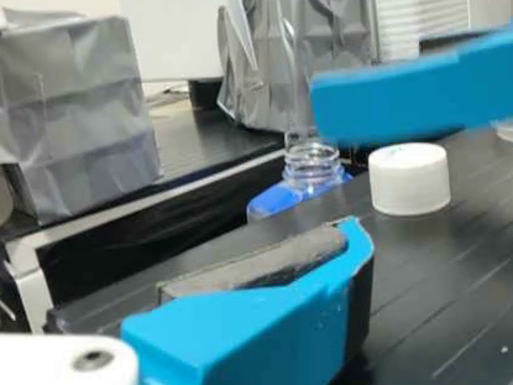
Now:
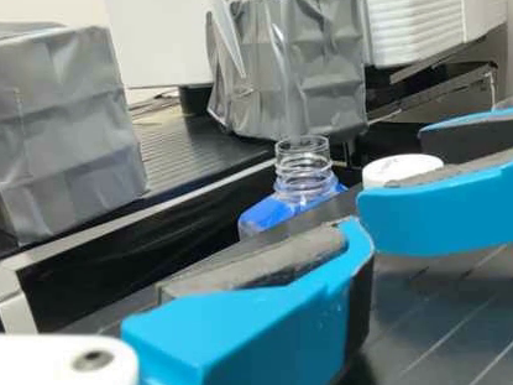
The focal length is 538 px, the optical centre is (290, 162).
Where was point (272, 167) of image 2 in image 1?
[281, 157]
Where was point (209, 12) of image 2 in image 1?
[222, 7]
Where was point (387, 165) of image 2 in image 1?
[392, 153]
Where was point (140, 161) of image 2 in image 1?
[154, 148]
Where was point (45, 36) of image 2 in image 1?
[67, 25]
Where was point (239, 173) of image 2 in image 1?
[249, 163]
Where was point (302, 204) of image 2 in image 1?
[309, 192]
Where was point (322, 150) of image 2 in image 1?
[329, 141]
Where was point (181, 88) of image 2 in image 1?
[190, 82]
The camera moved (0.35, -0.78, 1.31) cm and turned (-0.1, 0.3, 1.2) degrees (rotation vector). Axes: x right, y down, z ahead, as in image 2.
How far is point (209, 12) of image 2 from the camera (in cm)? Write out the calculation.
In image 1: (222, 7)
Lens distortion: small
Without the rotation = (222, 7) rotated by (0.1, -0.3, -1.2) degrees = (216, 7)
Disparity in x = 216 - 209 = 7 px, too small to triangulate
Estimated depth ≈ 48.5 cm
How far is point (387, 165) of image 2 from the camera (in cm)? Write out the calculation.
In image 1: (392, 153)
Lens distortion: small
Without the rotation = (392, 153) rotated by (0.1, -0.3, -1.2) degrees = (389, 150)
Disparity in y = 150 - 165 = -15 px
Pixels from centre = 150 - 162 = -12 px
Depth = (focal length × move down - pixels from centre × move ahead) / disparity = (538 × (-0.78) - (-12) × 1.31) / (-15) = (-419.64 - (-15.72)) / (-15) = -403.92 / (-15) = 26.9 cm
